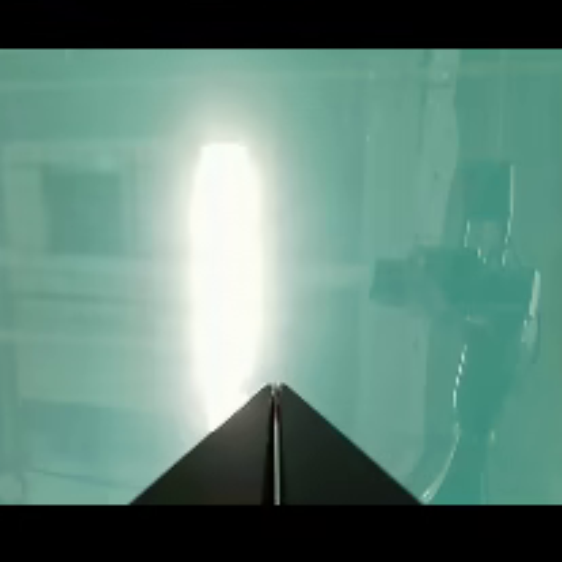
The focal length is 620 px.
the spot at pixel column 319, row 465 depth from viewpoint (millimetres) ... 115
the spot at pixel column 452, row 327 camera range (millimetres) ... 316
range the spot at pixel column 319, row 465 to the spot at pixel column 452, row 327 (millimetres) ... 216
